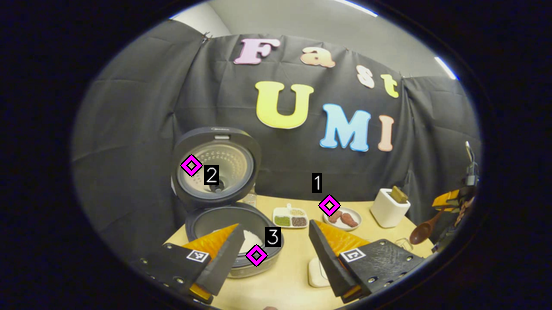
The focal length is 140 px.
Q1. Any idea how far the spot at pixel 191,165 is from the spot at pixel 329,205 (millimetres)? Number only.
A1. 771

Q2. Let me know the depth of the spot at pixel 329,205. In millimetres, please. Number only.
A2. 761

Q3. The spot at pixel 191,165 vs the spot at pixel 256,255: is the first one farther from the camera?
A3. yes

